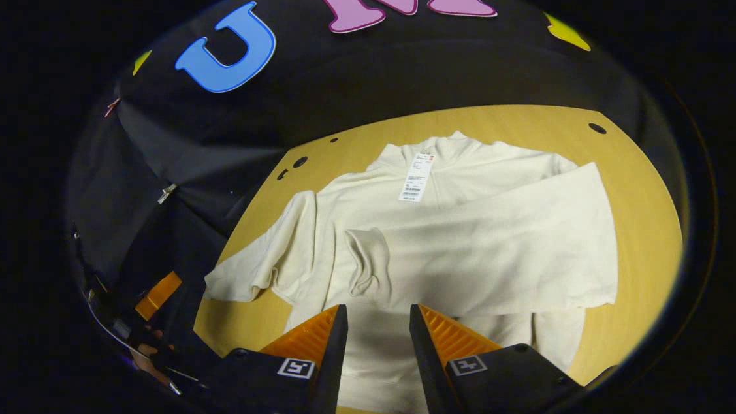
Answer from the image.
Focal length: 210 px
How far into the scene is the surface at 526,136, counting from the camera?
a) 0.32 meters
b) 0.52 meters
a

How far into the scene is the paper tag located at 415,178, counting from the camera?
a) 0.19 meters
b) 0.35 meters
b

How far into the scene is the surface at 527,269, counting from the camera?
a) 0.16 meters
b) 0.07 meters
a

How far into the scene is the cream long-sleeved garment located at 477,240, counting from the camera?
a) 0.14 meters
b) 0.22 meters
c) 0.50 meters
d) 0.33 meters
b

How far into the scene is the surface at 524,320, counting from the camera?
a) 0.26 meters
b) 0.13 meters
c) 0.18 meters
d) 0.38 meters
b

